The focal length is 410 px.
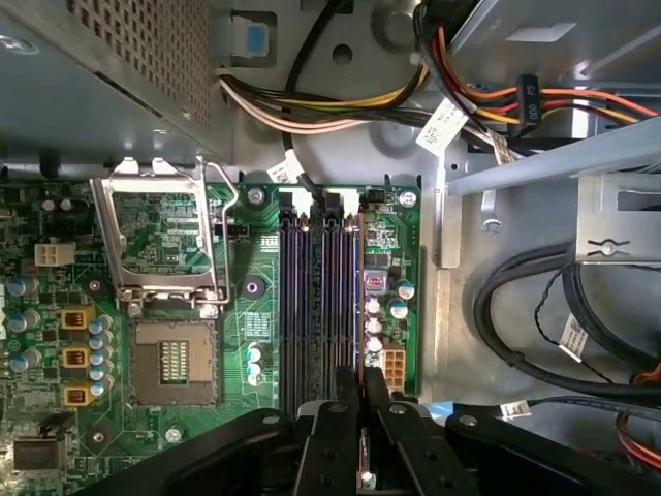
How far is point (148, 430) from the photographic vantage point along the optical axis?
200mm

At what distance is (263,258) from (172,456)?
11.7 centimetres

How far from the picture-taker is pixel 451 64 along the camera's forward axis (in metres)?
0.162

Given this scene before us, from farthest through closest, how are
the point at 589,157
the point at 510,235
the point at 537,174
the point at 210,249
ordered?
the point at 510,235
the point at 210,249
the point at 537,174
the point at 589,157

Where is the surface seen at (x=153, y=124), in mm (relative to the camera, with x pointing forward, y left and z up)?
(116, 51, 37)

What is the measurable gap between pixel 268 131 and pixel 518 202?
0.134 m

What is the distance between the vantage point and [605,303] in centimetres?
21.5

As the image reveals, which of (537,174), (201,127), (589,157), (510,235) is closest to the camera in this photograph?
(589,157)

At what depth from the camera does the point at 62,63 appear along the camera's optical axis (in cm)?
7.1

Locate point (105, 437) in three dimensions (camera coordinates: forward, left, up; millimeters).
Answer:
(199, 111, -91)

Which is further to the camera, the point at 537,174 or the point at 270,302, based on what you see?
the point at 270,302

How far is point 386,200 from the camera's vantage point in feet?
0.645

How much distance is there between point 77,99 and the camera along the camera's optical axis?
0.092 meters

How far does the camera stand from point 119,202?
0.185 metres

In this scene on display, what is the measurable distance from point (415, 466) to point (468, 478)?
0.033 ft

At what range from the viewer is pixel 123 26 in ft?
0.286

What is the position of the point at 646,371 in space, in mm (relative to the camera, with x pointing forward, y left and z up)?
(189, -148, -56)

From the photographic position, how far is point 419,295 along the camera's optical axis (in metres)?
0.210

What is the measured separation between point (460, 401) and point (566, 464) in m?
0.141

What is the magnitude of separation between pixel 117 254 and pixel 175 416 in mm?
84

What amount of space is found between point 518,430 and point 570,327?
0.139 m

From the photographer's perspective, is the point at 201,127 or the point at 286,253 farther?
the point at 286,253
